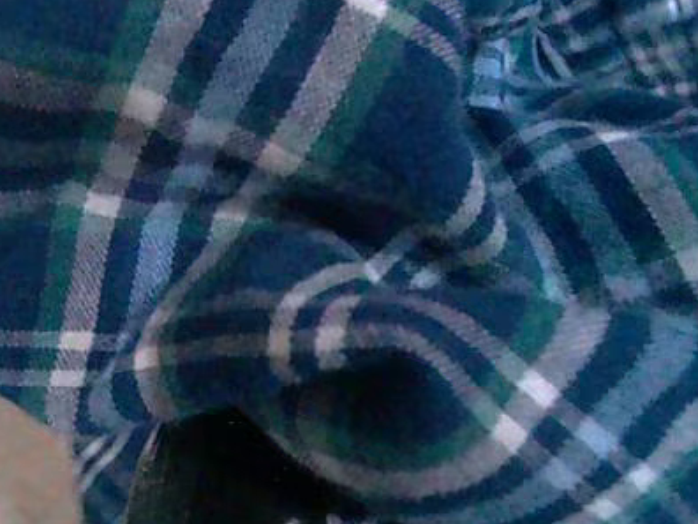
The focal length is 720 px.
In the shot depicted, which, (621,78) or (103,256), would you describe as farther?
(621,78)

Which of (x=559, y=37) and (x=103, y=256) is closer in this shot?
(x=103, y=256)

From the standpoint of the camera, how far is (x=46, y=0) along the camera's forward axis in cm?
5.6

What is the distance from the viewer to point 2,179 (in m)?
0.062

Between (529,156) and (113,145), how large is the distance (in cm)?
4.2

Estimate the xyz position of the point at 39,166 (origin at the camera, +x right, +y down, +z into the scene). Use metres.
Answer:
(-0.028, -0.009, 0.062)

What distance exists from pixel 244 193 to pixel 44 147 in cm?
1.8

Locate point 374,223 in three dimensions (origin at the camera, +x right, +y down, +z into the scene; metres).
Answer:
(0.002, -0.004, 0.065)

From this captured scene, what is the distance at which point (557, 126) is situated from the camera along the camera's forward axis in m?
0.076

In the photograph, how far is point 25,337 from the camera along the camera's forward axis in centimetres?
6.6

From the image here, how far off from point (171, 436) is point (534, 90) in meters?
0.053

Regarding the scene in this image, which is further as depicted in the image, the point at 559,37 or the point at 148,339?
the point at 559,37

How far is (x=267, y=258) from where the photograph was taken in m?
0.061

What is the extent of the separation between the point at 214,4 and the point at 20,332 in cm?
3.5

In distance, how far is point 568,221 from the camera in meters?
0.074

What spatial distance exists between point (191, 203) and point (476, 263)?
1.05 inches

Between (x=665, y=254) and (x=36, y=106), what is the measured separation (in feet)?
0.197

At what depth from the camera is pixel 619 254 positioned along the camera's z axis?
73 millimetres

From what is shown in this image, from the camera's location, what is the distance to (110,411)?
0.066 metres

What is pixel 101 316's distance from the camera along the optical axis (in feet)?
0.213

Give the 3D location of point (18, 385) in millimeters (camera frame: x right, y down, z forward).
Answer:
(-32, 12, 67)
